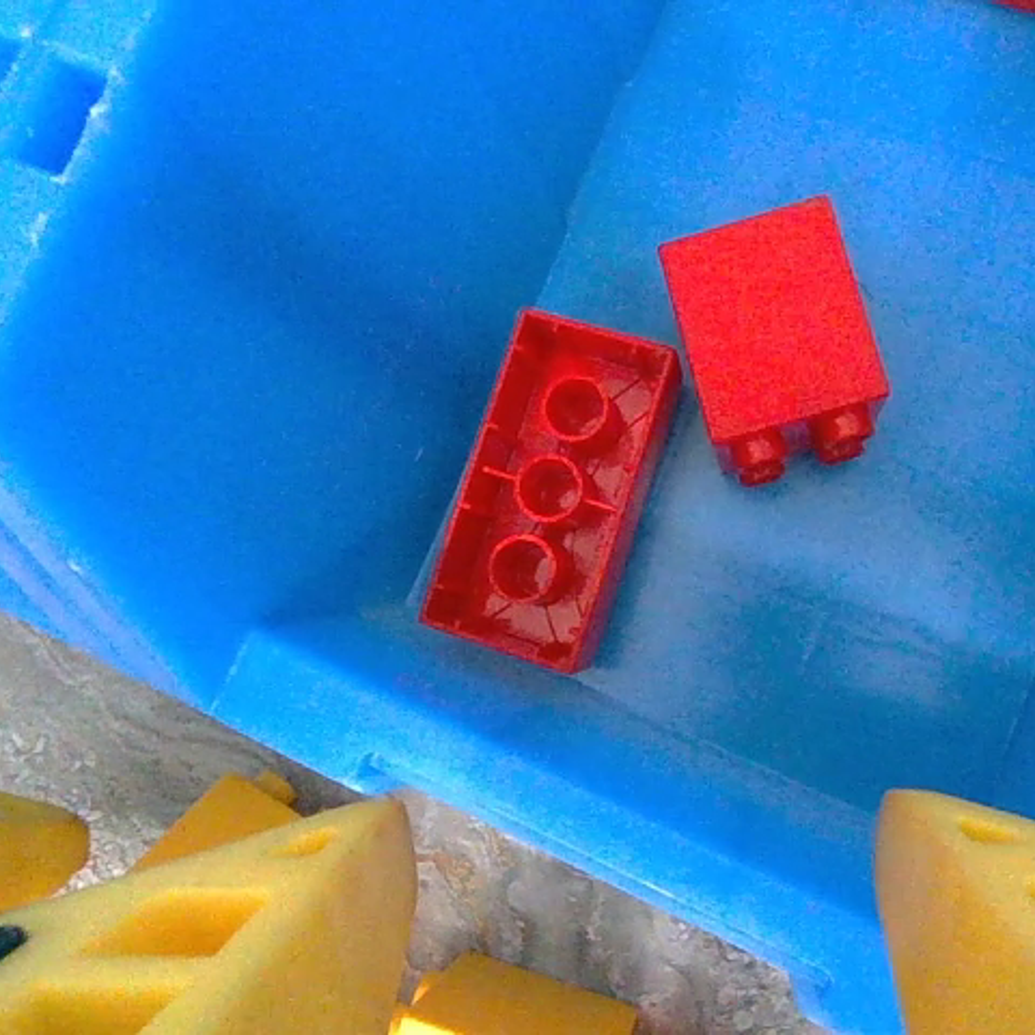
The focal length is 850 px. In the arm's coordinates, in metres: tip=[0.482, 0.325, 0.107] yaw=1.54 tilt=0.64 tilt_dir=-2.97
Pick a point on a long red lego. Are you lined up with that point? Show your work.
Long red lego: at (574, 432)
Where the gripper would land if lowered vertically: (681, 794)
Offset right in the image ≈ -0.021 m
Offset up in the image ≈ 0.065 m
Image right, in the arm's axes = (cos(yaw), sin(yaw)) = (cos(1.54), sin(1.54)) = (0.031, 1.000)
Image up, in the arm's axes = (-sin(yaw), cos(yaw)) = (-1.000, 0.031)
Move = offset right · image right + offset up · image up = -0.021 · (0.031, 1.000) + 0.065 · (-1.000, 0.031) = (-0.066, -0.019) m
Goal = tip + move = (0.482, 0.325) + (-0.066, -0.019) = (0.416, 0.306) m
Length of the move = √((-0.066)² + (-0.019)²) = 0.069 m
Lined up (within 0.02 m)? 0.069 ≥ 0.02, so no
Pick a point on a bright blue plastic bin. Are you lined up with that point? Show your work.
Bright blue plastic bin: at (238, 290)
Where the gripper would land if lowered vertically: (681, 794)
Offset right in the image ≈ -0.049 m
Offset up in the image ≈ 0.067 m
Image right, in the arm's axes = (cos(yaw), sin(yaw)) = (cos(1.54), sin(1.54)) = (0.031, 1.000)
Image up, in the arm's axes = (-sin(yaw), cos(yaw)) = (-1.000, 0.031)
Move = offset right · image right + offset up · image up = -0.049 · (0.031, 1.000) + 0.067 · (-1.000, 0.031) = (-0.069, -0.047) m
Goal = tip + move = (0.482, 0.325) + (-0.069, -0.047) = (0.413, 0.278) m
Length of the move = √((-0.069)² + (-0.047)²) = 0.083 m
Lined up (within 0.02 m)? 0.083 ≥ 0.02, so no
